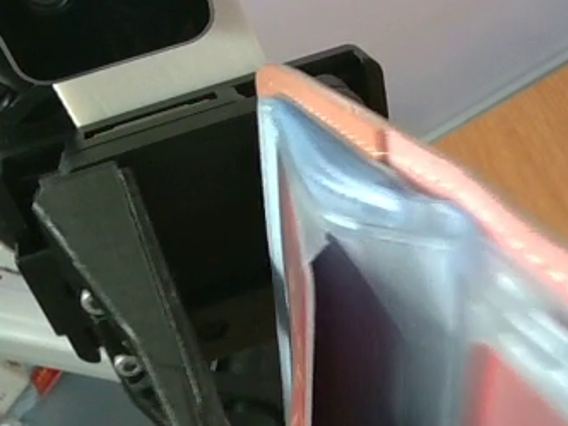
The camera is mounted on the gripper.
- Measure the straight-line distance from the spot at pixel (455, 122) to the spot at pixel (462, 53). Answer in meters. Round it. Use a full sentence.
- Going straight from the spot at pixel (455, 122) to the spot at pixel (462, 53) covers 0.07 m.
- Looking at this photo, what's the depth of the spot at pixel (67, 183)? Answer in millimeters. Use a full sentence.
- In this image, the depth of the spot at pixel (67, 183) is roughly 144 mm.
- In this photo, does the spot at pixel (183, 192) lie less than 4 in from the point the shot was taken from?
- no
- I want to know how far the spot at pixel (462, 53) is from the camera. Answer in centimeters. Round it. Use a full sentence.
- From the lens, the spot at pixel (462, 53) is about 67 cm away.
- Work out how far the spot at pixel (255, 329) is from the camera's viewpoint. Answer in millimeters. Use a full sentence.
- From the viewpoint of this photo, the spot at pixel (255, 329) is 186 mm away.
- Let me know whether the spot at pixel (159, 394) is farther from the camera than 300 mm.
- no
